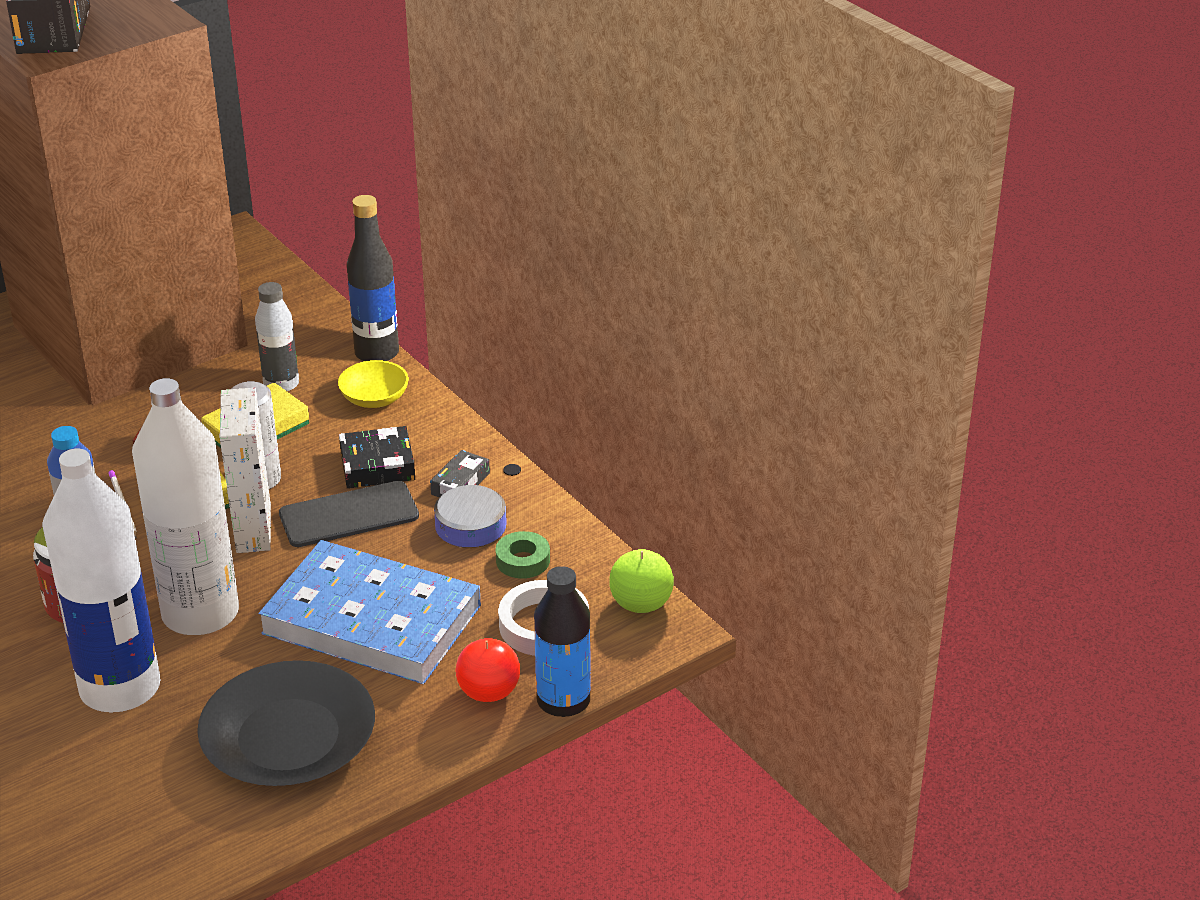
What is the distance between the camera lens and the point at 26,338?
275.1cm

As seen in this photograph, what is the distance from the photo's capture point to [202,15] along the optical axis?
2817mm

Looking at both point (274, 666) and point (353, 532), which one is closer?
point (274, 666)

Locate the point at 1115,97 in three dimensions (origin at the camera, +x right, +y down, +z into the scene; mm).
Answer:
(1186, -811, 4661)

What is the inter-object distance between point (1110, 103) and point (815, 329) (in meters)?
2.440

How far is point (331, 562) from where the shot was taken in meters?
2.330

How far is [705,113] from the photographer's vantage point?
249.3 cm

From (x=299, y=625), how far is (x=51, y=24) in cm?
77.2

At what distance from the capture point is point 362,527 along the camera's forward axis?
2.417 metres

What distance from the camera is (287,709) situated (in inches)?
85.71

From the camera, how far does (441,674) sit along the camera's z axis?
2.226 meters

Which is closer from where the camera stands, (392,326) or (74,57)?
(74,57)

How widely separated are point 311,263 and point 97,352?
1523 millimetres

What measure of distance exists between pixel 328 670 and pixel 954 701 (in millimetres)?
1225

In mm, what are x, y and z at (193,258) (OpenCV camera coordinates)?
(-524, -247, 2614)

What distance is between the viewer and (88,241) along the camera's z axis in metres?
2.504

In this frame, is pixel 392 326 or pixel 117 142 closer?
pixel 117 142

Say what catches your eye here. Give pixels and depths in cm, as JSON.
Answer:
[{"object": "can", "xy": [470, 516], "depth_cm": 239.0}, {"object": "box", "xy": [376, 457], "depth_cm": 249.3}]
